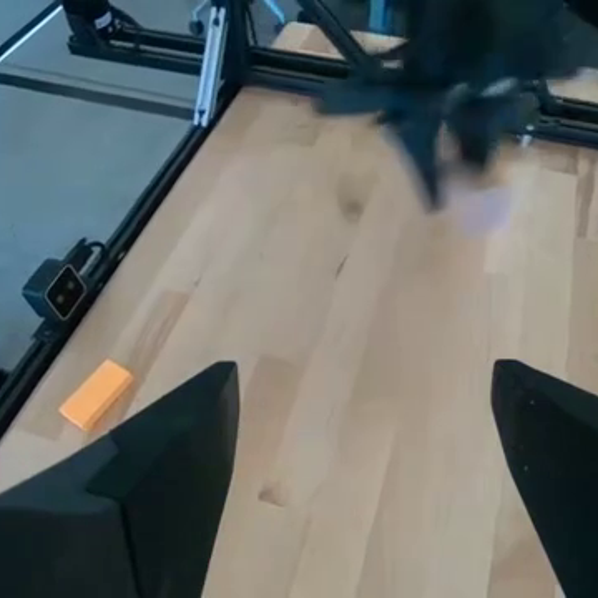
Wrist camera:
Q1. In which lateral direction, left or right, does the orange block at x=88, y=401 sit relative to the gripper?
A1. left

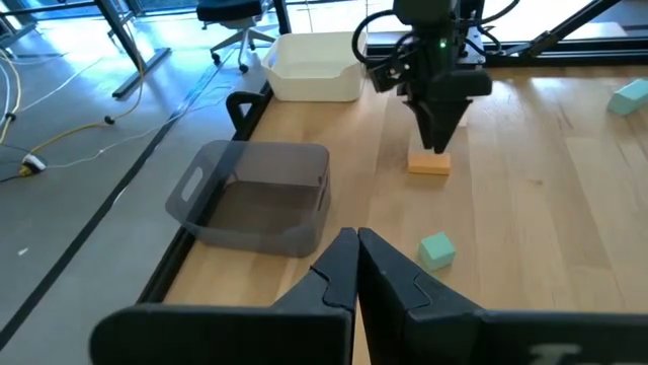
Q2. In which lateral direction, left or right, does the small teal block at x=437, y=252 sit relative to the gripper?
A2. right

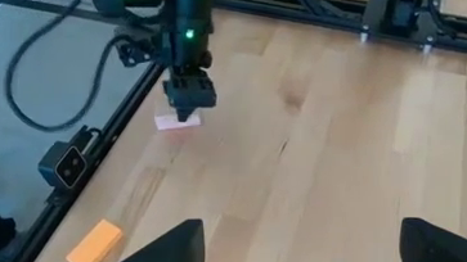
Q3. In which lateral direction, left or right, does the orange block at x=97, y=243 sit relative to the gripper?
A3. left

